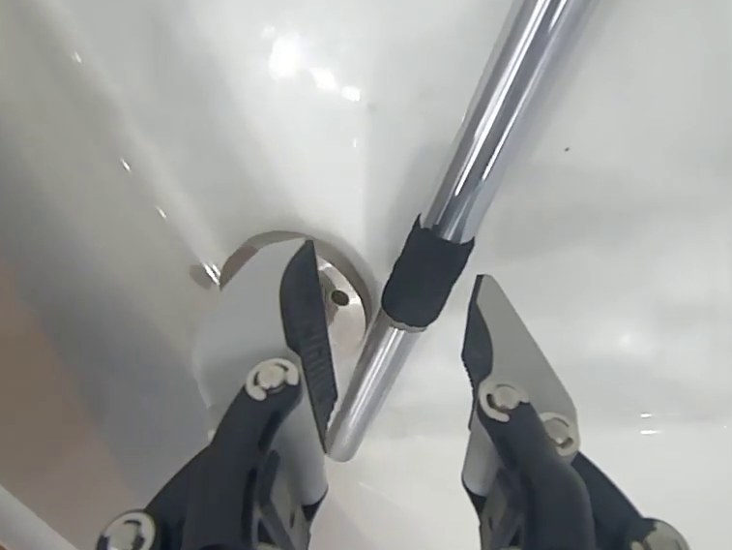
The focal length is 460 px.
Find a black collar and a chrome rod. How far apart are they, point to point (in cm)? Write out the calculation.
Black collar: at (424, 268), depth ≈ 13.3 cm
Chrome rod: at (527, 48), depth ≈ 10.4 cm
Gap in the image plane ≈ 5.3 cm
Depth gap = 13.3 − 10.4 = 2.9 cm
Straight-line distance = √(gap in the image plane² + depth gap²) = √(5.3² + 2.9²) = 6.0 cm
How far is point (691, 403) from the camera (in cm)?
15.3
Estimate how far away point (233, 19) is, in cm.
12.2
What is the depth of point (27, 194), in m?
0.132
